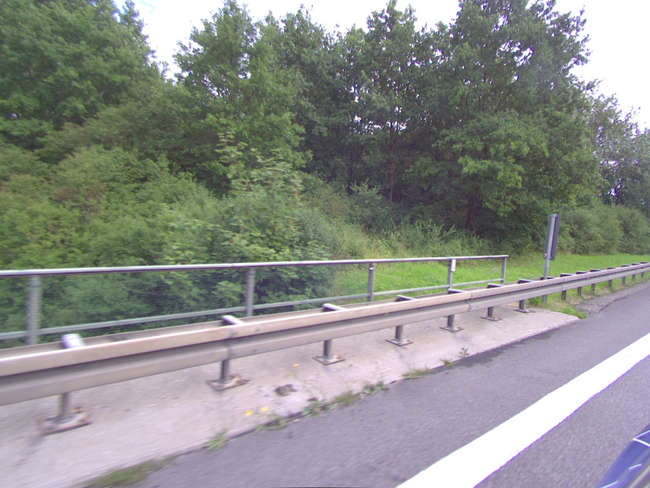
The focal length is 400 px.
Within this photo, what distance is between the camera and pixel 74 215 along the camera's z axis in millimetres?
11738

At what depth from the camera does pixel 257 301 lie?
8.48 meters

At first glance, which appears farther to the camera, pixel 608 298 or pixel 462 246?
pixel 462 246

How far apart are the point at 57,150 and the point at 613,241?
39.4 m

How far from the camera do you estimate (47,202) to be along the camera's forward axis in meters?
12.6

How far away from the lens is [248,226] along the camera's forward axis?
752cm

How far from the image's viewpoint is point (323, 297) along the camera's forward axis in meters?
8.46

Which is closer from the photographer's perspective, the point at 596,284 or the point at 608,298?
the point at 608,298

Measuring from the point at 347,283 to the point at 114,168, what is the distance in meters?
9.23

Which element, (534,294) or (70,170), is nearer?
(534,294)

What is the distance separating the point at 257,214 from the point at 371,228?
1334cm

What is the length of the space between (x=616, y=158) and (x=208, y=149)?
223ft

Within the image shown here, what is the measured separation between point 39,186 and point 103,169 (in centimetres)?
348

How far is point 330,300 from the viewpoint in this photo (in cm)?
907

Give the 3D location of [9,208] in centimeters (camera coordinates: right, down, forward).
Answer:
(-802, -86, 1020)

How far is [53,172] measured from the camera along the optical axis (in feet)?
42.5

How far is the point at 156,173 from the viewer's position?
1432 centimetres

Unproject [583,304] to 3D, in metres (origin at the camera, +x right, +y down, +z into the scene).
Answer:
(6.19, 1.40, 9.74)

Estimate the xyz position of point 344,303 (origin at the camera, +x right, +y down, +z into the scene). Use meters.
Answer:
(0.43, 1.30, 9.11)

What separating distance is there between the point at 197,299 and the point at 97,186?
25.8 feet

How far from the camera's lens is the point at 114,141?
15148 millimetres

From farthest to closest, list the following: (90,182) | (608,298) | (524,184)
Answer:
(524,184)
(90,182)
(608,298)

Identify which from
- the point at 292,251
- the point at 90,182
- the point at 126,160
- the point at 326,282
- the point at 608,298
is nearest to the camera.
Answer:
the point at 292,251
